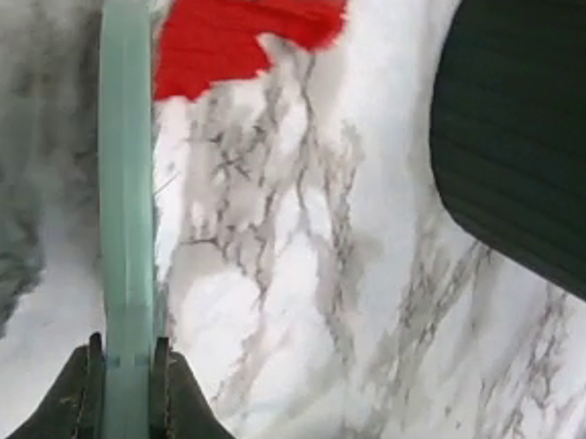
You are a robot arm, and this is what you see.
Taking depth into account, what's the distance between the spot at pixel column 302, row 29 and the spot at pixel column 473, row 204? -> 124mm.
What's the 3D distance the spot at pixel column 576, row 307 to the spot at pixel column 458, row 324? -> 117mm.
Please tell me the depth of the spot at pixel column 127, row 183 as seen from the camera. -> 150mm.
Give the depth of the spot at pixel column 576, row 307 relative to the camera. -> 527mm.
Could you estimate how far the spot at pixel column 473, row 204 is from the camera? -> 373mm.
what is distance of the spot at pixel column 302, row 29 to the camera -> 296mm.
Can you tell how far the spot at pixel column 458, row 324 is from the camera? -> 448mm.
